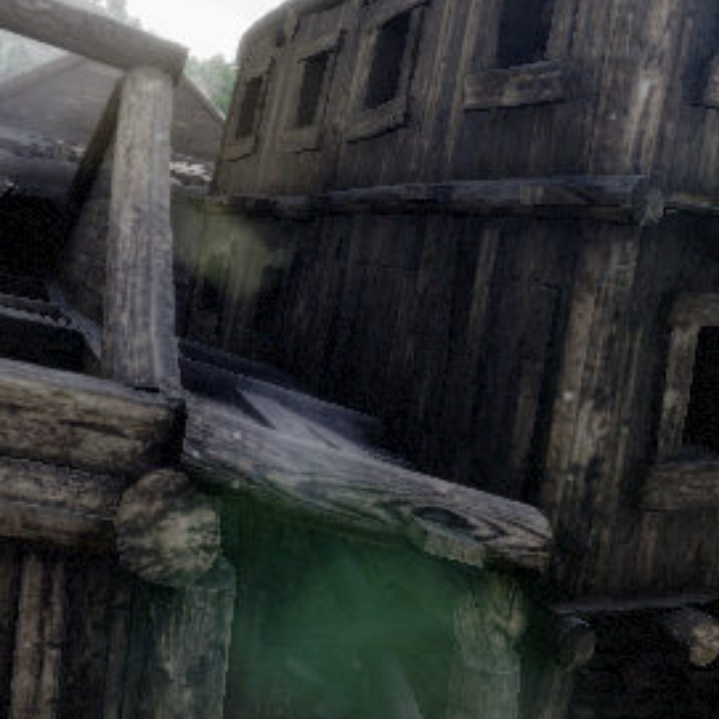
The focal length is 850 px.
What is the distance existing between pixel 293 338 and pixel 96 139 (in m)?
3.17

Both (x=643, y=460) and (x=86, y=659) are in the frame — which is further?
(x=643, y=460)

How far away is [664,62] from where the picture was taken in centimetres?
589

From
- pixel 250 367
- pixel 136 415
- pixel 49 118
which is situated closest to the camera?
pixel 136 415

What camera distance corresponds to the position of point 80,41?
7884mm

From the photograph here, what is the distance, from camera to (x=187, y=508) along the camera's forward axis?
4.25 m

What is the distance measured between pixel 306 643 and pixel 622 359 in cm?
456

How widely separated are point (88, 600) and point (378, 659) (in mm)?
4212

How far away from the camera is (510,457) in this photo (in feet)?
20.9

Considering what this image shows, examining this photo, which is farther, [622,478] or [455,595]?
[622,478]

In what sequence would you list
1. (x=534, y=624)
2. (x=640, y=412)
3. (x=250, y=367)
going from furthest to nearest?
(x=250, y=367)
(x=640, y=412)
(x=534, y=624)

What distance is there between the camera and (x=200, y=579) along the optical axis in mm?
4472

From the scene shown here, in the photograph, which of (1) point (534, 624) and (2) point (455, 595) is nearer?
(2) point (455, 595)

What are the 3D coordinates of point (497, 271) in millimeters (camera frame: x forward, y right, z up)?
(6793, 1038, 692)

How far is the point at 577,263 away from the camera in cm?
603

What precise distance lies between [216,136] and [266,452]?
20.1 meters

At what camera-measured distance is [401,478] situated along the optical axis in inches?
194

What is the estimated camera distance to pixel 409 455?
7610 mm

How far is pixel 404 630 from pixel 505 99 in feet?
14.4

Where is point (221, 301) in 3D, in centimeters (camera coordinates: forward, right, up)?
(1258, -212, 89)

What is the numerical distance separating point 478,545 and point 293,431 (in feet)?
5.22

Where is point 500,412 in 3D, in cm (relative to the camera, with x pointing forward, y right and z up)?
(663, 103, -39)

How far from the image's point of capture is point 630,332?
614 cm
